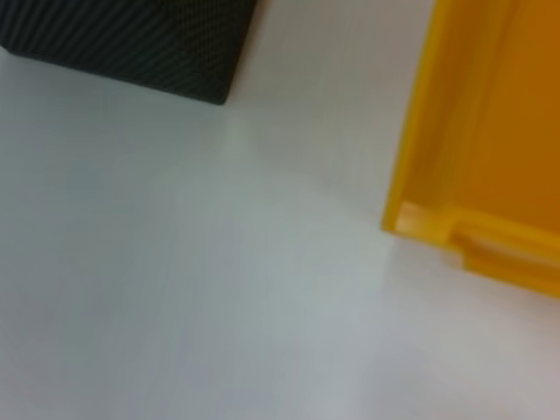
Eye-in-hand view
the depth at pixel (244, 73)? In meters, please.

About 0.249 m from the camera.

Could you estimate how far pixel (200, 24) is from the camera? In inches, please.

I'd estimate 8.0 in.

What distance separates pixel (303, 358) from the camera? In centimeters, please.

Estimated at 23.4 cm.

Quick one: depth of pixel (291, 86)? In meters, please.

Roughly 0.247 m.

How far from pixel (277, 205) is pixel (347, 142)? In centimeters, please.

approx 2.7 cm

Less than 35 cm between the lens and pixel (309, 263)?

Yep.

